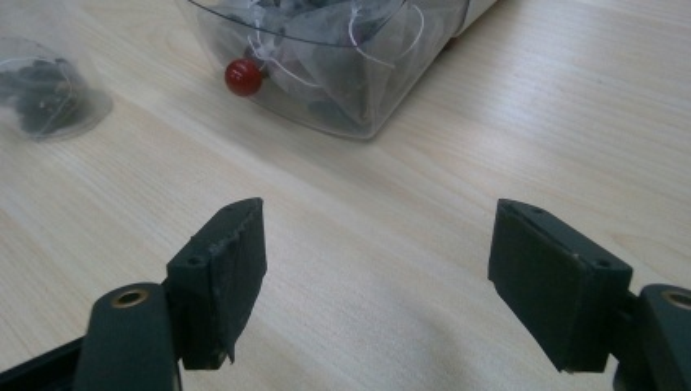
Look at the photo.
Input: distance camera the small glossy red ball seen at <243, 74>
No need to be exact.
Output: I'd estimate 6 inches.
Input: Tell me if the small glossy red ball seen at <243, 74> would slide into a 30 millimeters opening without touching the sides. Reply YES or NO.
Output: YES
